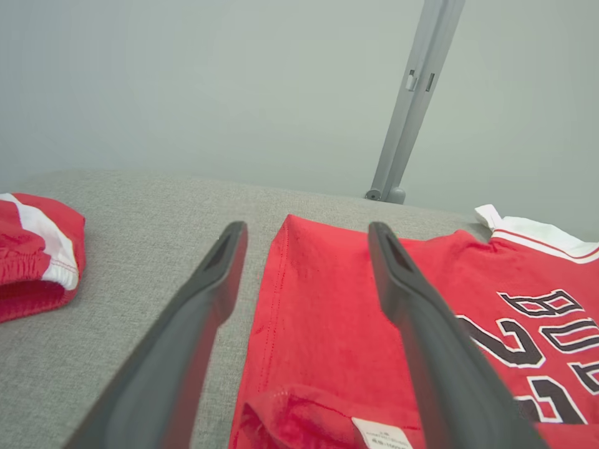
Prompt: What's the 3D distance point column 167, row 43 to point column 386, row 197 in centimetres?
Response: 57.5 centimeters

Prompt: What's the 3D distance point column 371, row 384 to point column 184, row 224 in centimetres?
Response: 21.9 centimeters

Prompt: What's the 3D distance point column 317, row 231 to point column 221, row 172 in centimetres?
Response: 48.7 centimeters

